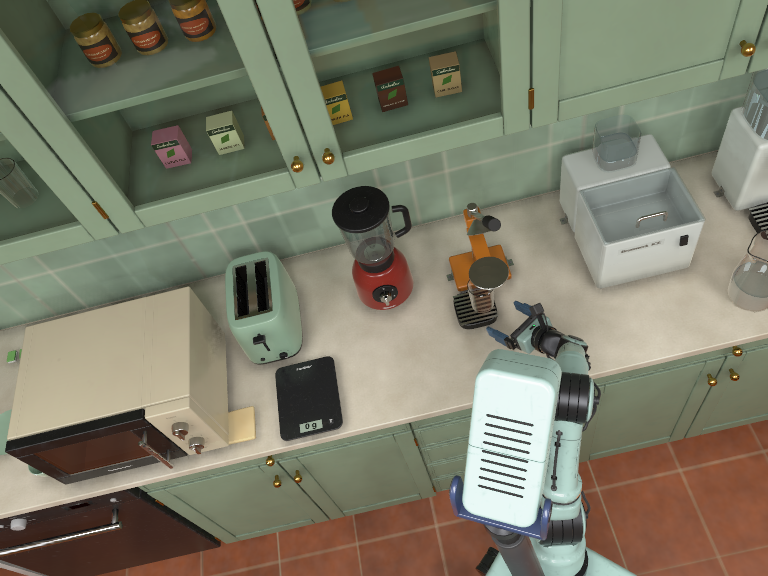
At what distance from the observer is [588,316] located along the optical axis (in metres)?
1.799

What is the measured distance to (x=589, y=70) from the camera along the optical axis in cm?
129.6

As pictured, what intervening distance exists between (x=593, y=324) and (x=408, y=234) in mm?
619

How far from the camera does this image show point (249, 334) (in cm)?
176.4

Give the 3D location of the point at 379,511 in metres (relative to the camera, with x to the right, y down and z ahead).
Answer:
(-0.017, 0.842, 2.511)

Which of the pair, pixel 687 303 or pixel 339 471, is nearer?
pixel 687 303

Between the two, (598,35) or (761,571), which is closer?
(598,35)

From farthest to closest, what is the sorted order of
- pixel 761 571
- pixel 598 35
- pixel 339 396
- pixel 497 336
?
pixel 761 571
pixel 339 396
pixel 497 336
pixel 598 35

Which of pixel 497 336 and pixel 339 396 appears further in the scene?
pixel 339 396

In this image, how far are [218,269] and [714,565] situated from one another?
1.895 meters

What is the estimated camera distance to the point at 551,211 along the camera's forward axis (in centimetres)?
201.6

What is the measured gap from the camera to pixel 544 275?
74.62 inches

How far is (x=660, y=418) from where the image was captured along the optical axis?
2.175 m

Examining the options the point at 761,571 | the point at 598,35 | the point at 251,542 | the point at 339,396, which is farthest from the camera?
the point at 251,542

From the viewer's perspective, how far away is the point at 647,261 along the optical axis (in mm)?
1762

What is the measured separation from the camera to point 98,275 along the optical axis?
2.016 meters

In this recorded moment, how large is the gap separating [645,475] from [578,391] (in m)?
1.397

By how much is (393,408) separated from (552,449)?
0.538 m

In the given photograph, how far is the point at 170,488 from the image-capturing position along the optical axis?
6.365 feet

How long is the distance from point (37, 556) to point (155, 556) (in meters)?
0.387

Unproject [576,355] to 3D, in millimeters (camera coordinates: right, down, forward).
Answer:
(389, 136, 1346)

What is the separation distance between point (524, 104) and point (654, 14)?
27.6 centimetres

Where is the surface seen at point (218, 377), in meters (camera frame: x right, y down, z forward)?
(-0.449, 0.243, 1.807)
